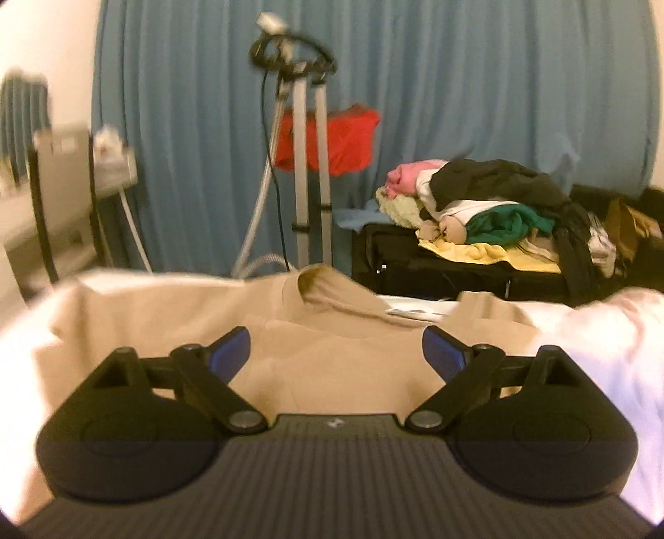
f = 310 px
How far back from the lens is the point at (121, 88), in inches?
Approximately 48.0 in.
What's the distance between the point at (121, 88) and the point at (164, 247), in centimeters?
My estimate is 97.9 cm.
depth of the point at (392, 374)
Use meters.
The depth is 0.248 m.
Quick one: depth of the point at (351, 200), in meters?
I'd say 1.347 m.
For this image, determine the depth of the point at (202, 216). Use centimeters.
The point at (202, 216) sits about 147.5 cm away.
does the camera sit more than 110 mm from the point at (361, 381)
yep
